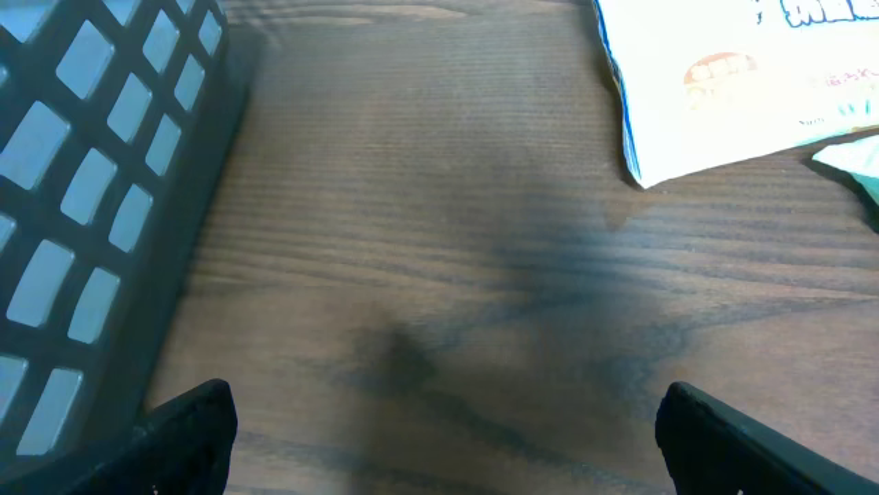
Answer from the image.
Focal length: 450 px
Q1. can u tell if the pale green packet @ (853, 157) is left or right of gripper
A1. Right

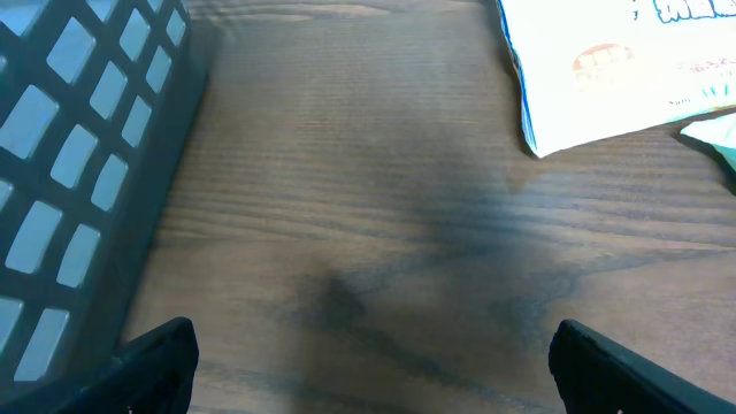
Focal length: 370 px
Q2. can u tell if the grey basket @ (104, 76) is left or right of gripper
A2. Left

